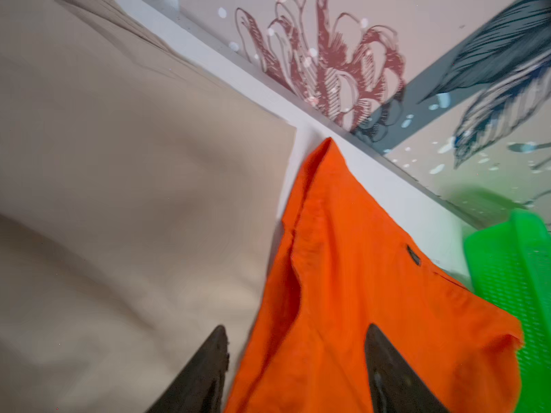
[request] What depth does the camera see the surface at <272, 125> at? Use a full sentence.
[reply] The surface at <272, 125> is at a depth of 0.265 m.
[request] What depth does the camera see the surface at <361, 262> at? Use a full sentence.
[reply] The surface at <361, 262> is at a depth of 0.280 m.
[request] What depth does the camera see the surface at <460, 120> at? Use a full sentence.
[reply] The surface at <460, 120> is at a depth of 0.329 m.
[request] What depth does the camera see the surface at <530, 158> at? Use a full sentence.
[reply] The surface at <530, 158> is at a depth of 0.370 m.
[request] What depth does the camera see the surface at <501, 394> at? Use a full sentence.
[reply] The surface at <501, 394> is at a depth of 0.327 m.
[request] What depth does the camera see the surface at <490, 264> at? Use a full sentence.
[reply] The surface at <490, 264> is at a depth of 0.409 m.
